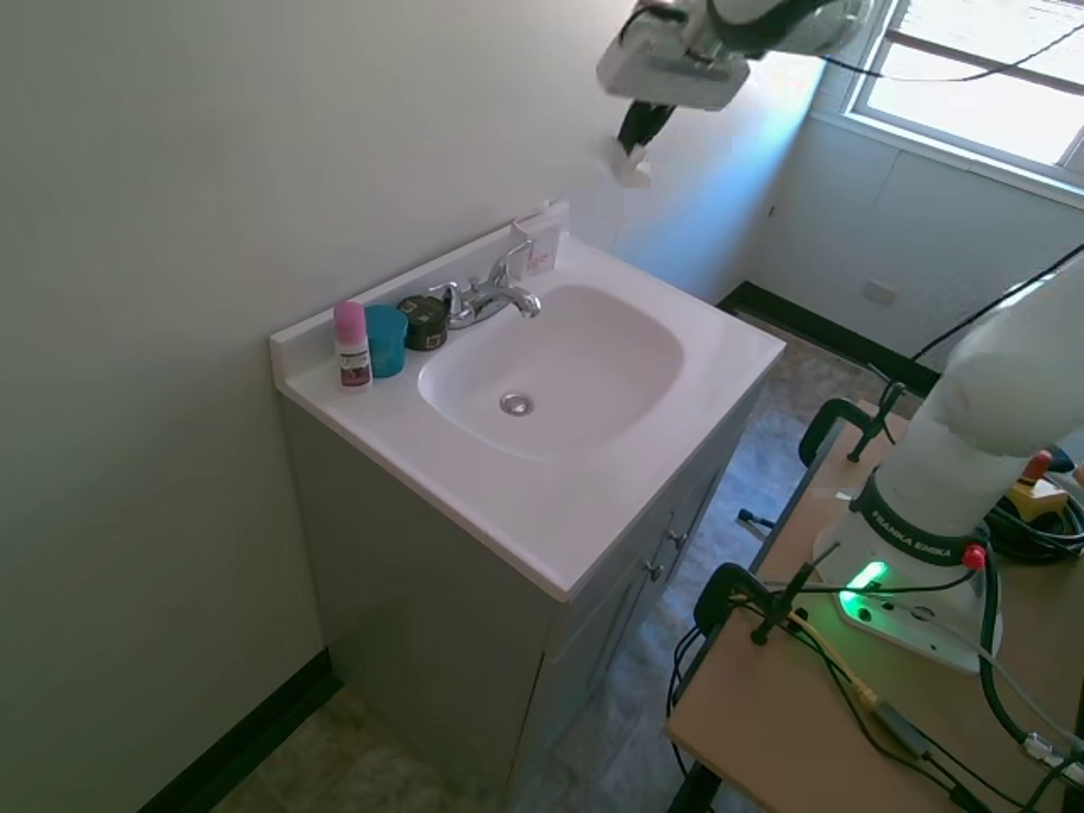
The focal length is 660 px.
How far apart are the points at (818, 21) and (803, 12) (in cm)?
4.8
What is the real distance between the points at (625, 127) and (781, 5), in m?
0.29
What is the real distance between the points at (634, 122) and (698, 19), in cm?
14.1
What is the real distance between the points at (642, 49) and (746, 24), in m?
0.15
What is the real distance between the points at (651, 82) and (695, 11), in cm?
8.1
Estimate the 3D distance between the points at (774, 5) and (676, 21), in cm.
17.0
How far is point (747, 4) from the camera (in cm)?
56.1
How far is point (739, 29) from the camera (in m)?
0.58
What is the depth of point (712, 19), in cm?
60.2
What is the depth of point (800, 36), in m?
0.59
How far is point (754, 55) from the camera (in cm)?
75.2
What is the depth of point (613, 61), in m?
0.71
